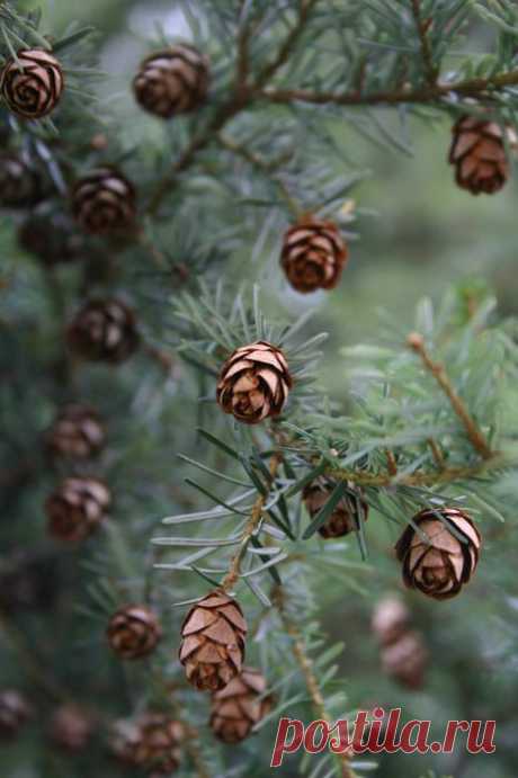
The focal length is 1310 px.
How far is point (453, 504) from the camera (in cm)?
29.1
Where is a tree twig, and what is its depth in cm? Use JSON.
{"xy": [452, 395], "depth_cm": 26.3}
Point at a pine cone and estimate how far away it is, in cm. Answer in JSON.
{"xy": [213, 641], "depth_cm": 27.8}
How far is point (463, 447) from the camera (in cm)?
27.0
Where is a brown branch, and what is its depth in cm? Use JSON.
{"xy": [248, 531], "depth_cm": 29.1}
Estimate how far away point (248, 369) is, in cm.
29.2
